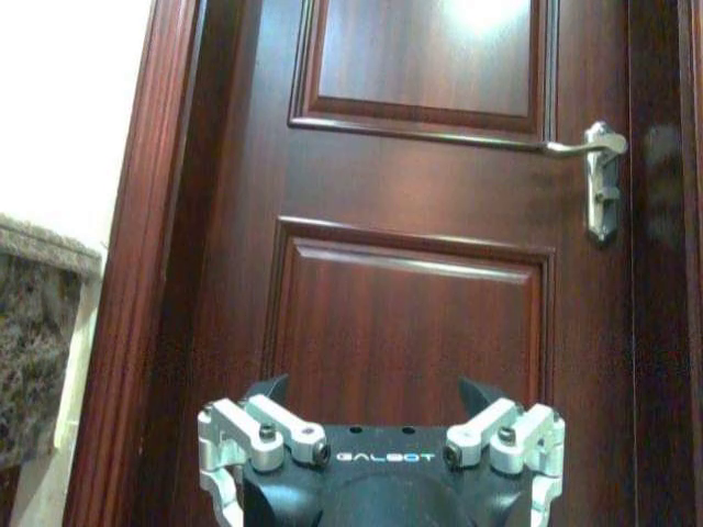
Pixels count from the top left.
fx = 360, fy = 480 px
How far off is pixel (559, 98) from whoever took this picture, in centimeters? 59.8 cm
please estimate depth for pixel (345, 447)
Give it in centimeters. 13.9 cm
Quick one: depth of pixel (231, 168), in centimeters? 60.9 cm
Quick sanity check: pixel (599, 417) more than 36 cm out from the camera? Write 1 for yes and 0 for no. 1
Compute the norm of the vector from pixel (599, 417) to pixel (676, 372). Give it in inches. 4.2 in
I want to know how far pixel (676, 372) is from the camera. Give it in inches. 18.2 in
